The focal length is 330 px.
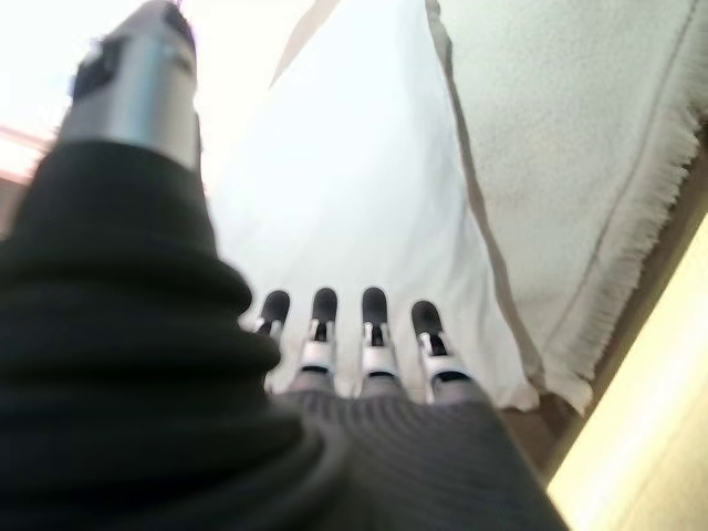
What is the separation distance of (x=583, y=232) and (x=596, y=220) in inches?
0.81

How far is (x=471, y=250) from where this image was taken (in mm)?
414

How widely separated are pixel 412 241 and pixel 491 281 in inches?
4.27

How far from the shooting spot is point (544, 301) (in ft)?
1.365

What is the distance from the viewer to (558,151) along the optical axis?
406 mm

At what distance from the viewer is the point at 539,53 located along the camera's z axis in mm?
412

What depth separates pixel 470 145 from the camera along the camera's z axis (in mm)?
439

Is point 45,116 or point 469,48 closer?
point 469,48

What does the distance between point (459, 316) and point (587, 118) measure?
0.924ft

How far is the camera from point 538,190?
1.347 feet

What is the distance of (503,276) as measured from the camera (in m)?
0.405

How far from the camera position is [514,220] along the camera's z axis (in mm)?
411

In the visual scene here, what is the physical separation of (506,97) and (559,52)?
2.83 inches

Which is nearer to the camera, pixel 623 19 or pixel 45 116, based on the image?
pixel 623 19

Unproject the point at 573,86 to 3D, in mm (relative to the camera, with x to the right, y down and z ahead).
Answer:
(299, -220, 397)

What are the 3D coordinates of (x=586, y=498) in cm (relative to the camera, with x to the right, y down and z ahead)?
(42.0, 36.8, 52.6)

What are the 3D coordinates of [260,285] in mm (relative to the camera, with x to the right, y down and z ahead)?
(-134, 34, 686)

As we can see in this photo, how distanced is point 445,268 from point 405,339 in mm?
105

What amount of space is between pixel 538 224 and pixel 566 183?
59mm

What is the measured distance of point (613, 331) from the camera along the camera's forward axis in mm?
447
